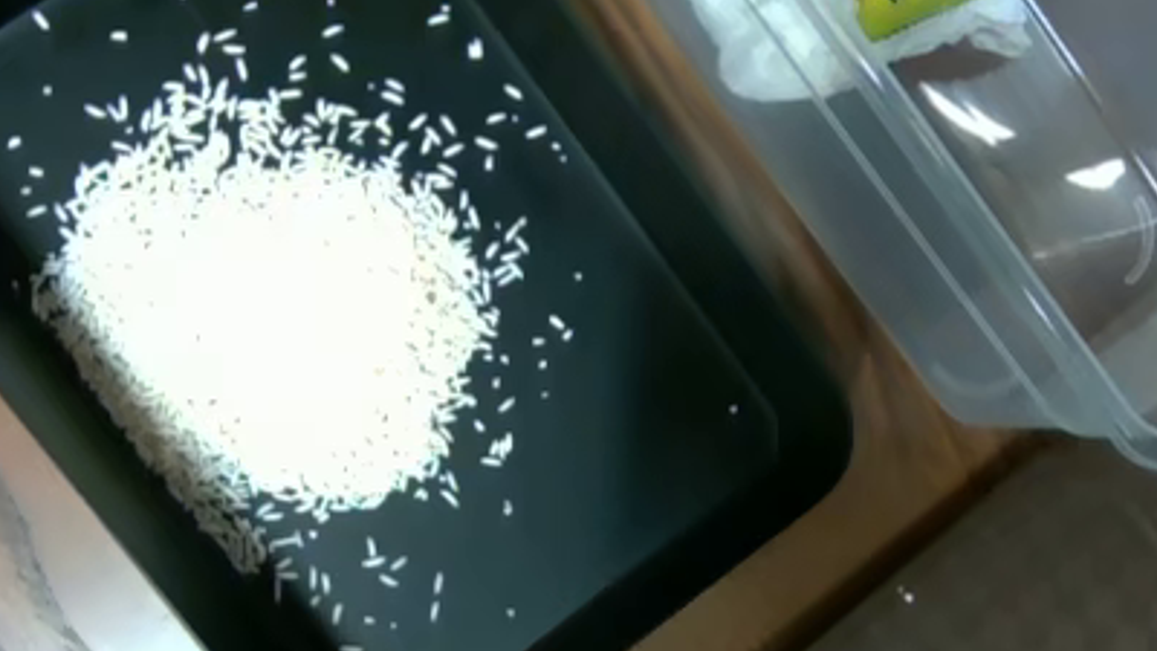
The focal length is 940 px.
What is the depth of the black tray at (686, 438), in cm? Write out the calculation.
True size ~ 20.4 cm
Opposite edges: (49, 451), (575, 29)
Apparent size = sqrt((575 - 49)**2 + (451 - 29)**2) = 674 px
Depth = focal length * true size / apparent size = 940 * 20.4 / 674 = 28.5 cm
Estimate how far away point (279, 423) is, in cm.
29.0
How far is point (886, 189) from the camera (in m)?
0.243
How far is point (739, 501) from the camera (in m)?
0.310
